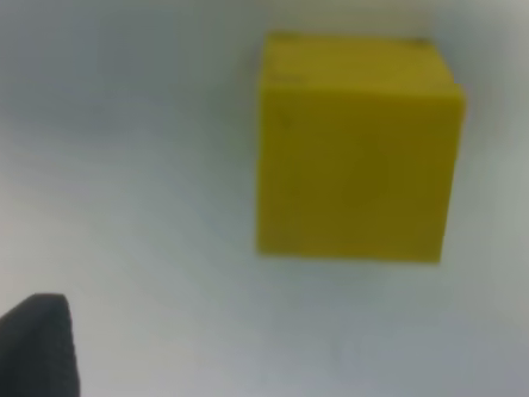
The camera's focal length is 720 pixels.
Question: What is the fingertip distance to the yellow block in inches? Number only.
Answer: 1.3

